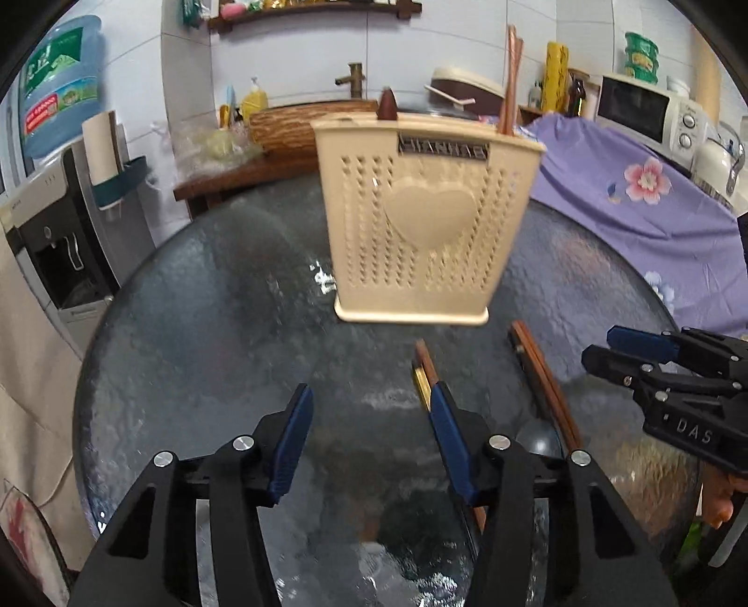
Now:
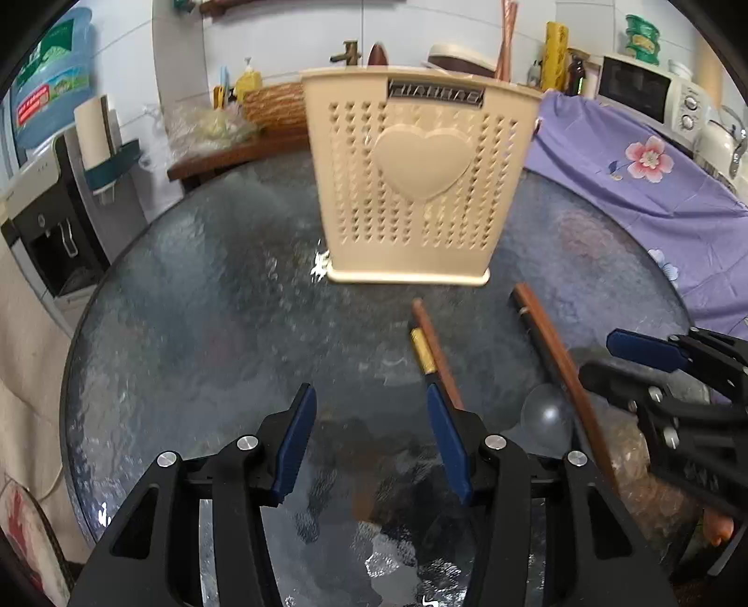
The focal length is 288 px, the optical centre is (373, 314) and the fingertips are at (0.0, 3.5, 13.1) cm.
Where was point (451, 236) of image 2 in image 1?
[453, 280]
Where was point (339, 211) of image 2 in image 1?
[348, 256]
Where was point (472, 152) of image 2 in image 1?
[476, 204]
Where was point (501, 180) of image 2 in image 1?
[502, 229]
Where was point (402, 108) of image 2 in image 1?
[411, 162]
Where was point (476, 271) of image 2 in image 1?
[475, 311]
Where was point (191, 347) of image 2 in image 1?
[196, 363]
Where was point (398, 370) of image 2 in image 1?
[401, 405]
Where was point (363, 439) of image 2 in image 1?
[366, 464]
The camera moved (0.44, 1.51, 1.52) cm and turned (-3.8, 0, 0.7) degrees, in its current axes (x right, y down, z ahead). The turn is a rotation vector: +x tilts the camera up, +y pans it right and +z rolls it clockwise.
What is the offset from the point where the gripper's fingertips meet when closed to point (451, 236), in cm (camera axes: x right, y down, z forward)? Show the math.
In image 1: (453, 280)
Lens distortion: too large to triangulate
Depth ~ 19.1 cm
Right of the camera ~ 5.5 cm
Down from the camera ~ -5.5 cm
Offset = (right, down, depth) - fingertips = (5.5, -5.5, 19.1) - (0.0, 3.5, 13.1) = (5.5, -9.0, 6.0) cm
Is that point where the fingertips would close? no
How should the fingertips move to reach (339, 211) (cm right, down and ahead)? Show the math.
In image 1: (348, 256)
Lens distortion: too large to triangulate
Depth ~ 18.1 cm
Right of the camera ~ -2.3 cm
Down from the camera ~ -6.8 cm
Offset = (right, down, depth) - fingertips = (-2.3, -6.8, 18.1) - (0.0, 3.5, 13.1) = (-2.3, -10.3, 5.0) cm
Is that point where the fingertips would close? no
